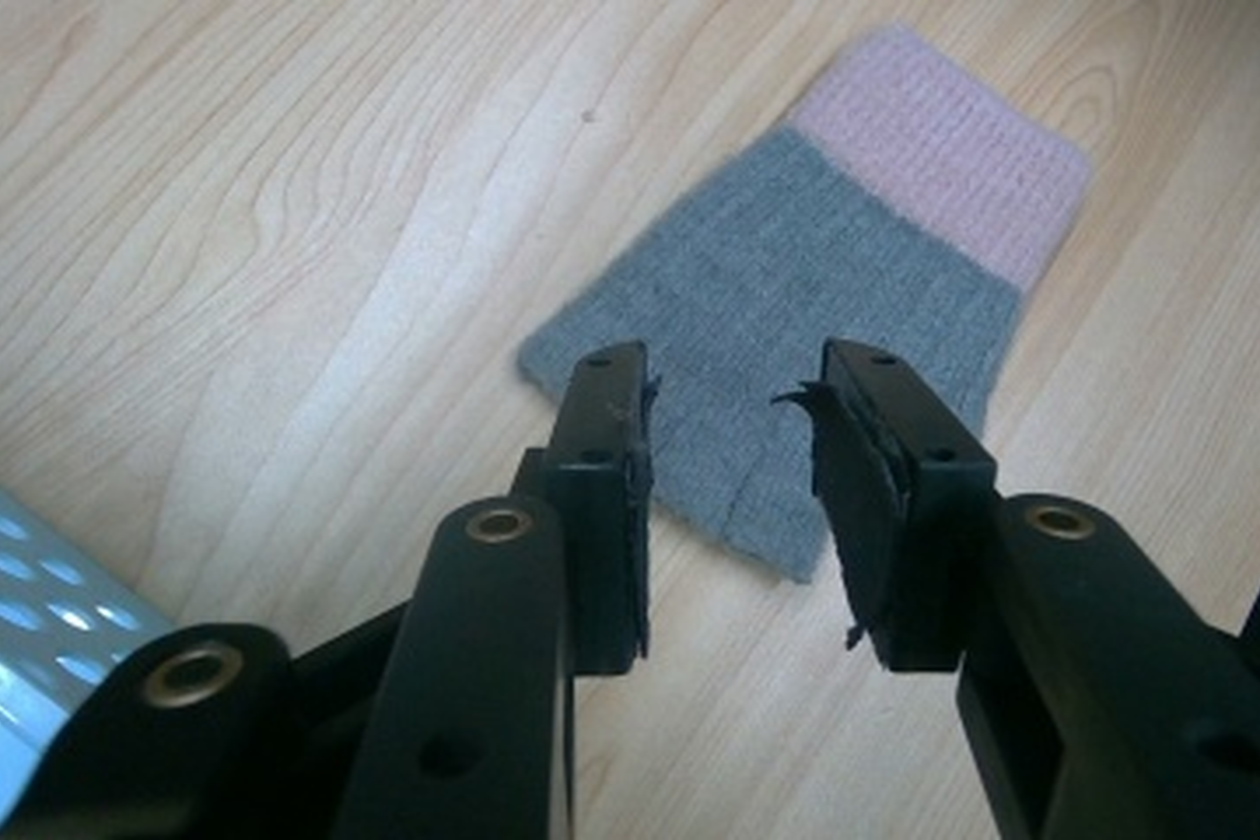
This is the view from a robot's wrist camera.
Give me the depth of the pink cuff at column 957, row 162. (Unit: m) About 0.232 m from the camera.
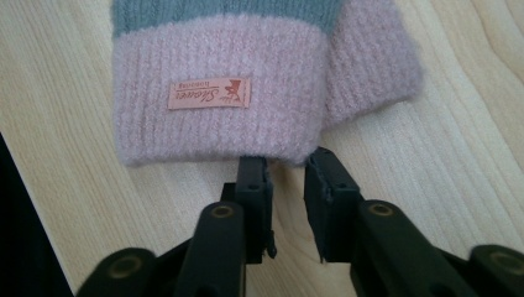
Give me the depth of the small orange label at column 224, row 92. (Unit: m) About 0.102 m from the camera.
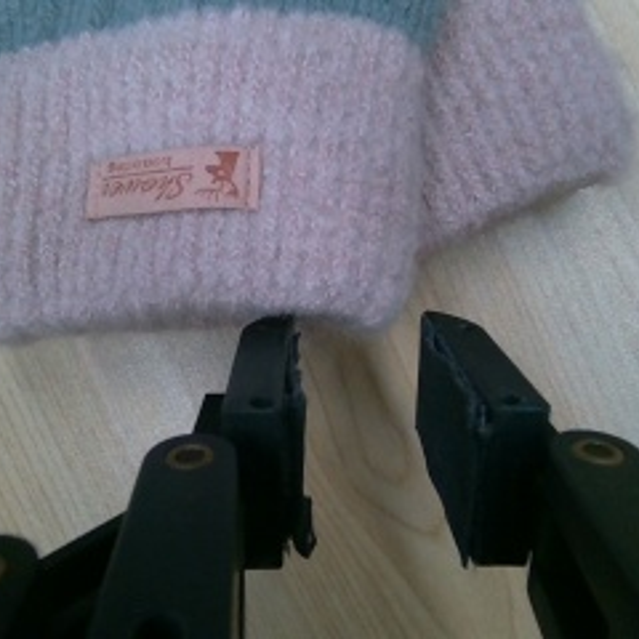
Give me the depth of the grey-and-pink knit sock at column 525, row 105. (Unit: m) About 0.115 m from the camera.
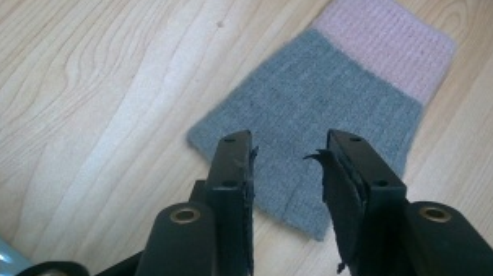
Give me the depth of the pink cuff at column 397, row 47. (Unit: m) About 0.229 m from the camera.
